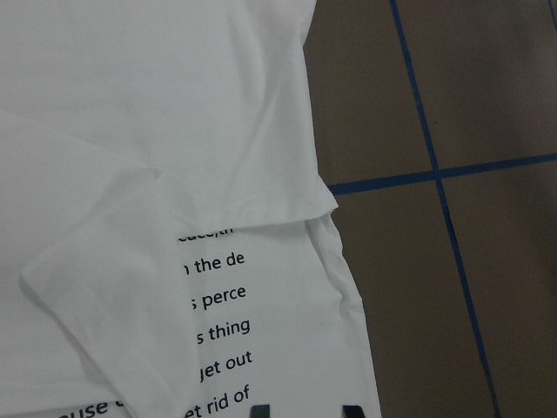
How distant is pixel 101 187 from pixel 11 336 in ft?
0.309

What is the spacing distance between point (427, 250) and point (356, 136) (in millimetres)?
131

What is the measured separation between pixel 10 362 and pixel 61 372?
25mm

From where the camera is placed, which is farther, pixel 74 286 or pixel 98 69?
pixel 98 69

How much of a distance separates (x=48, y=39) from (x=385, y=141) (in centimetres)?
28.6

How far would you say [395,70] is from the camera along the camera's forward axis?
41.9cm

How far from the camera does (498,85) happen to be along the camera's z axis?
52.0 cm

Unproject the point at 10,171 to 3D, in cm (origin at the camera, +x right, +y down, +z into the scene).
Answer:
(-15.1, -2.3, 22.7)

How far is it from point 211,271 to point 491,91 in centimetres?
43.5

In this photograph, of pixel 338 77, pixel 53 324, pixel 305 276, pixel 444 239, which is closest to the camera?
pixel 53 324

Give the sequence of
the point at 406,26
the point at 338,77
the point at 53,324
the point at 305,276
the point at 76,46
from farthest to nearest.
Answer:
1. the point at 406,26
2. the point at 338,77
3. the point at 305,276
4. the point at 76,46
5. the point at 53,324

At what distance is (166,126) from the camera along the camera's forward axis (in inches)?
11.00

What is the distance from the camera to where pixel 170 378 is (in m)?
0.249

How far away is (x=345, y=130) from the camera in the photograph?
0.368m

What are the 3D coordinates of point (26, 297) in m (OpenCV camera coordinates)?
(-0.137, 0.047, 0.219)

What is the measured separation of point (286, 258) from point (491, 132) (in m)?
0.336

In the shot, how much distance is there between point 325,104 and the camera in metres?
0.362

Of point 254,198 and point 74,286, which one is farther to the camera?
point 254,198

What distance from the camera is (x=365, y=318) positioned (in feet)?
1.111

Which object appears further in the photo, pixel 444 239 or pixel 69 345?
pixel 444 239

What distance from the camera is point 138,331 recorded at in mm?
246

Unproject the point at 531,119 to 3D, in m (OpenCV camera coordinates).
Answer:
(0.342, -0.124, 0.547)

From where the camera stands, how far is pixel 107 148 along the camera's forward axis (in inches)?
10.10
